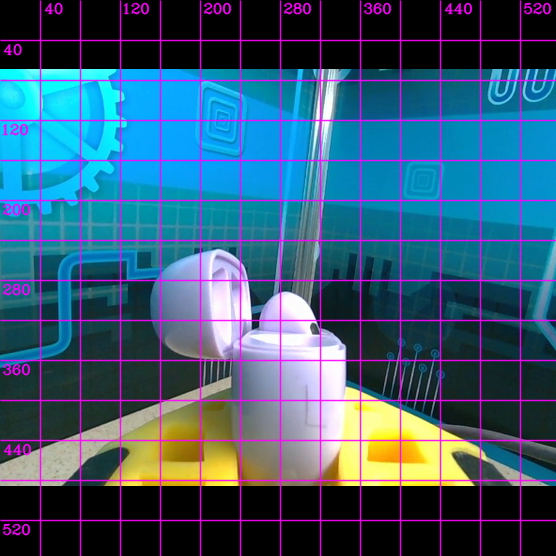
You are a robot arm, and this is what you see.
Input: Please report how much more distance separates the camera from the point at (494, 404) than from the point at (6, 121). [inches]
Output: approximately 9.0 inches
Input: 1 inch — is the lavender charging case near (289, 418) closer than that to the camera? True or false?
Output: false
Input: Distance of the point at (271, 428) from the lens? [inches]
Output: approximately 2.3 inches
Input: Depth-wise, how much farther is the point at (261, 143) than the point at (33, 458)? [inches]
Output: approximately 9.1 inches
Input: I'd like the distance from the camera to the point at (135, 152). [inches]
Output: approximately 22.4 inches
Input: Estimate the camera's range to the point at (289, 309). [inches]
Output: approximately 3.2 inches
